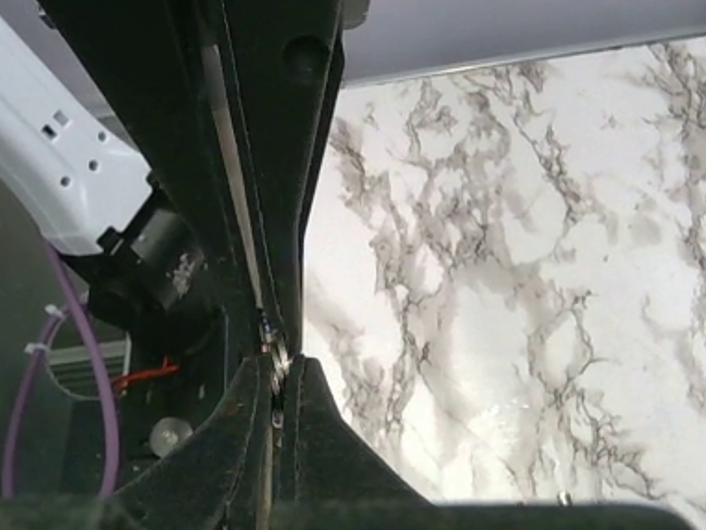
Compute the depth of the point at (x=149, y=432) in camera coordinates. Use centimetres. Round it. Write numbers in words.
Forty-nine centimetres
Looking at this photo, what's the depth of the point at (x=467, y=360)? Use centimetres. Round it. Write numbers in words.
Fifty centimetres
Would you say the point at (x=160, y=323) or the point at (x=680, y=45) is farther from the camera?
The point at (x=680, y=45)
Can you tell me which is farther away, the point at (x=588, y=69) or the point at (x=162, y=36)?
The point at (x=588, y=69)
